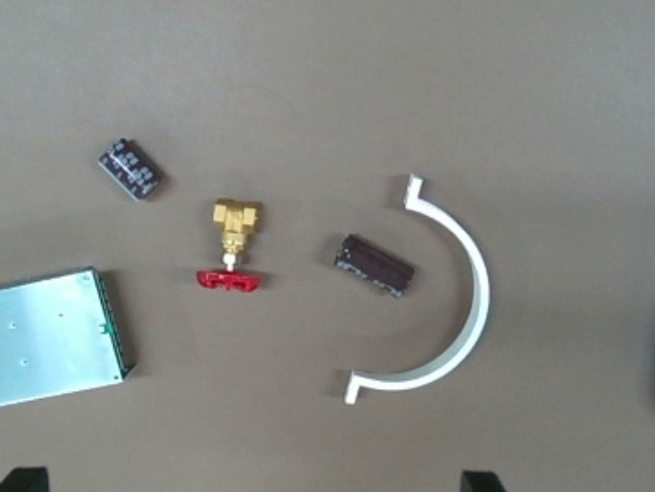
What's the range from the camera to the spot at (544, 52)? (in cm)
56.0

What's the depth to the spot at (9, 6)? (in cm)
55.5

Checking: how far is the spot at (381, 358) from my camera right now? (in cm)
60.8

